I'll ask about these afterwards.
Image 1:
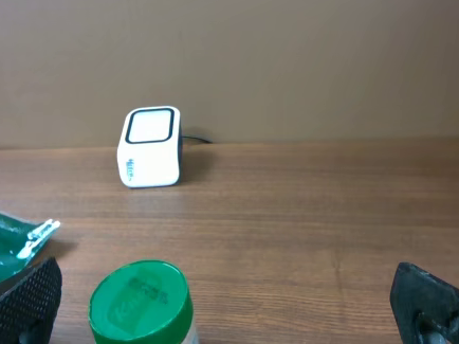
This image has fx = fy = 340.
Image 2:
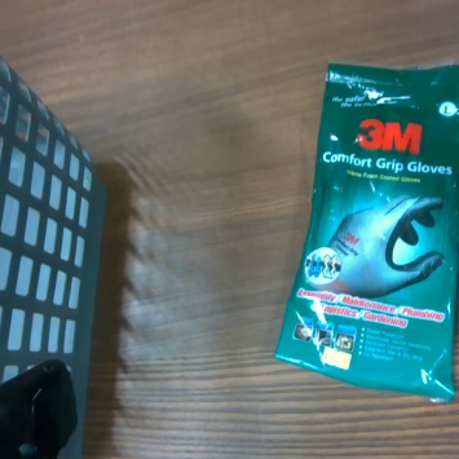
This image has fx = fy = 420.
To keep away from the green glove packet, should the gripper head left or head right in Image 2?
left

